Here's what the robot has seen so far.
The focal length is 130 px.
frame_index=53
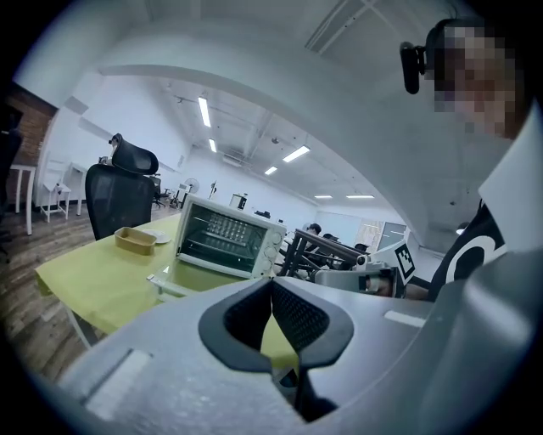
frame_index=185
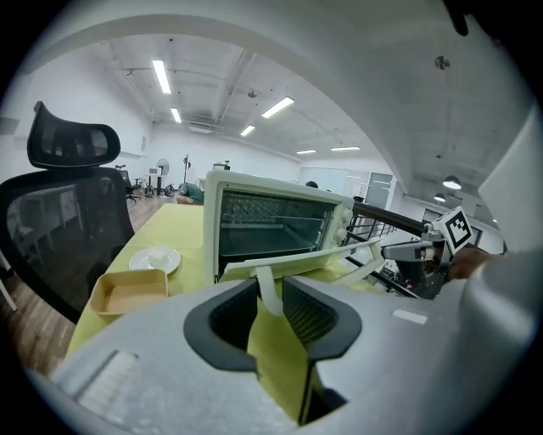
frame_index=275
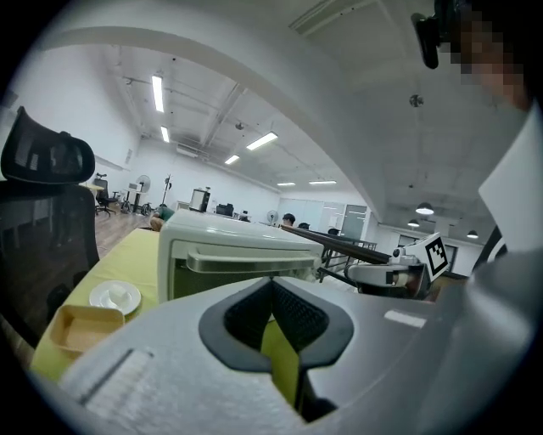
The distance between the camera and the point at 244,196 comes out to 617.5 cm.
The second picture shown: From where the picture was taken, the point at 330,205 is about 37.7 cm away.
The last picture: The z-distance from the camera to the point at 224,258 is 17.8 cm.
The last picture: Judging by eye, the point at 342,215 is 514.8 cm from the camera.
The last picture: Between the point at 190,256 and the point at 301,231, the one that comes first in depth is the point at 190,256.
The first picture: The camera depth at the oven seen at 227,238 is 70.8 cm.
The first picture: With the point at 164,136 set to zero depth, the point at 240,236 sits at -217.4 cm.
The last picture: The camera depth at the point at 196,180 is 509.2 cm.
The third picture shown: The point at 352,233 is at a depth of 470.8 cm.
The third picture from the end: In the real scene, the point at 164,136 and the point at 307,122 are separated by 431.4 cm, point to point.
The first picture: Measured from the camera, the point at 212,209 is 46.2 cm away.
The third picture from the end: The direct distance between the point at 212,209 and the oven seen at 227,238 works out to 29.3 cm.
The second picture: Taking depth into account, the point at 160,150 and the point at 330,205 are 624.9 cm apart.
